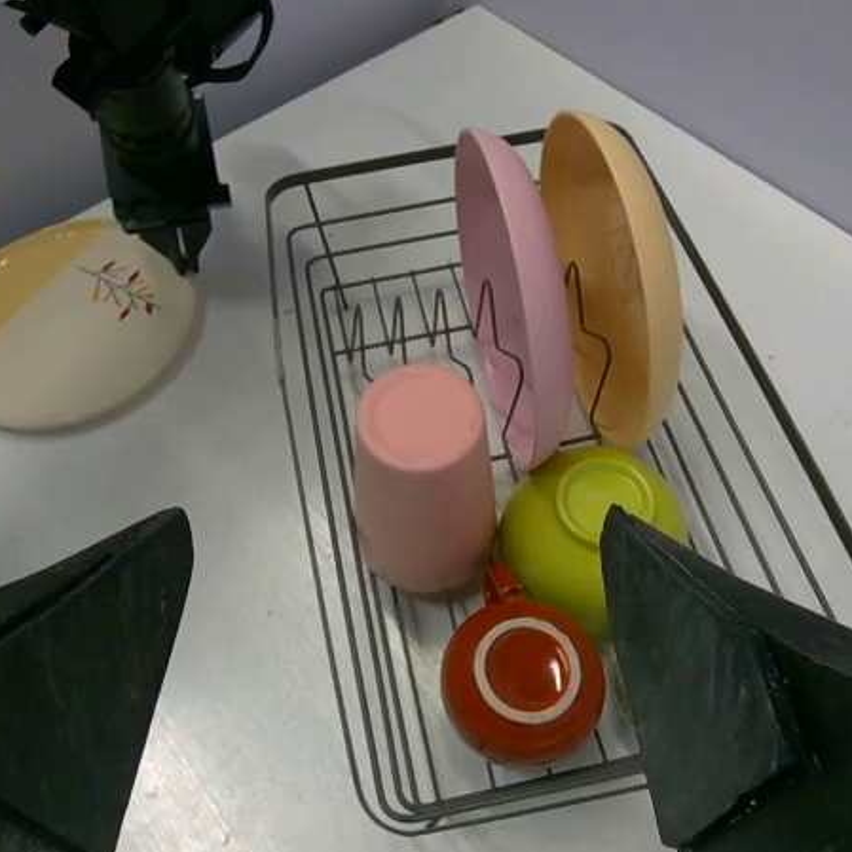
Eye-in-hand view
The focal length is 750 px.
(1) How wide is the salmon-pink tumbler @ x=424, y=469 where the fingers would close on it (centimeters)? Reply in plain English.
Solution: Width-wise, the salmon-pink tumbler @ x=424, y=469 comes in at 7.0 cm.
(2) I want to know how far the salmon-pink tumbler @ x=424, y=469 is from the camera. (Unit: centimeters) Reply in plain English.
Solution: Relative to the camera, the salmon-pink tumbler @ x=424, y=469 sits at a depth of 33.5 cm.
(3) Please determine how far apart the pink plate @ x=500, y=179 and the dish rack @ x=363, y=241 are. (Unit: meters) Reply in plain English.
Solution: The vector from the pink plate @ x=500, y=179 to the dish rack @ x=363, y=241 has a length of 0.281 m.
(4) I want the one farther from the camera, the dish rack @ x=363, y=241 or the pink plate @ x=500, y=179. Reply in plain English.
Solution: Of the dish rack @ x=363, y=241 and the pink plate @ x=500, y=179, the more distant from the viewpoint is the dish rack.
